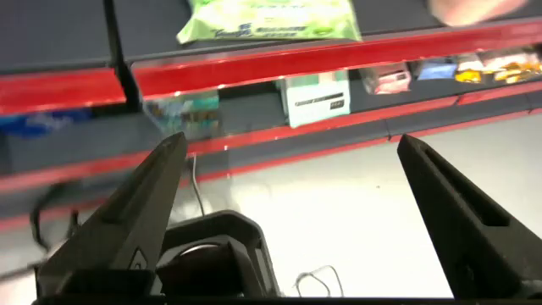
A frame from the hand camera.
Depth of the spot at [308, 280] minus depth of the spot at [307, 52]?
Estimated 0.722 m.
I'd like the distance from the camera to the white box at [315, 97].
About 0.707 m.
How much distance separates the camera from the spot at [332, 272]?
It's 1.064 m away.
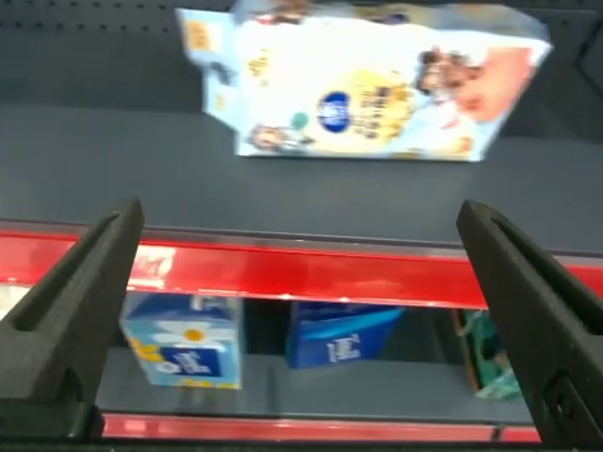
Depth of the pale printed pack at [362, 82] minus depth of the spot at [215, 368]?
Estimated -0.267 m.
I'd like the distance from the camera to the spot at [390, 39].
About 0.273 m.
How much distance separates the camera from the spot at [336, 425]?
It's 0.600 m away.
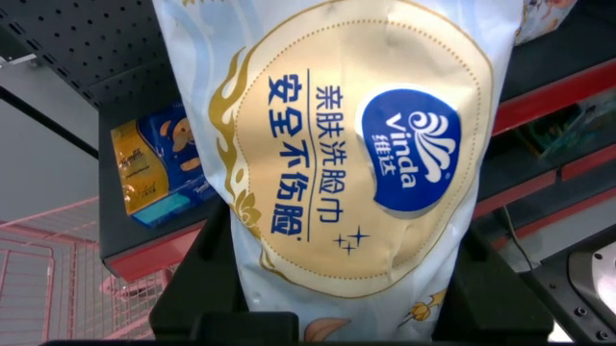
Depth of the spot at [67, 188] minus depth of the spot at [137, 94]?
Estimated 1.157 m.
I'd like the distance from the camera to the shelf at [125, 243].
About 0.402 m.
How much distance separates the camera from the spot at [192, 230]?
It's 0.397 m away.
